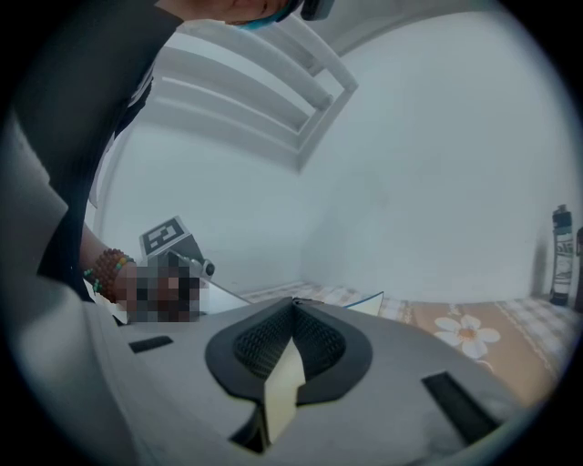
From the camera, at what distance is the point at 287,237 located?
2.531 ft

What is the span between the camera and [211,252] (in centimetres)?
50.4

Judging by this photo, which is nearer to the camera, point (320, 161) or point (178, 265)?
point (178, 265)

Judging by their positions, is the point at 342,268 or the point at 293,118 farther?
the point at 293,118

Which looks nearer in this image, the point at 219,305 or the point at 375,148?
the point at 219,305

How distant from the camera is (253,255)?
2.054ft

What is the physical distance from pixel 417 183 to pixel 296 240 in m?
0.653

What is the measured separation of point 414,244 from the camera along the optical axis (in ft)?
1.270

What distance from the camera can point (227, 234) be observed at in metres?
0.555

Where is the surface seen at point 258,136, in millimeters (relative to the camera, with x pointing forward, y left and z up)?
(706, 204, 565)

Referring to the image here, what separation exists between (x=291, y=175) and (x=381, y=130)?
0.562m

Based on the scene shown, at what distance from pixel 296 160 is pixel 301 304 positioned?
0.970 m

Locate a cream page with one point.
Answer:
(284,387)

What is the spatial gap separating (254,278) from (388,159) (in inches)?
30.95

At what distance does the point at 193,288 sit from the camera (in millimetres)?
109

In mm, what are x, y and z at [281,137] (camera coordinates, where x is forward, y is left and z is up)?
(825, 79, 635)

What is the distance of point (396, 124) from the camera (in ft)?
1.382

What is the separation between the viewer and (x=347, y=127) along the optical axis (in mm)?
612
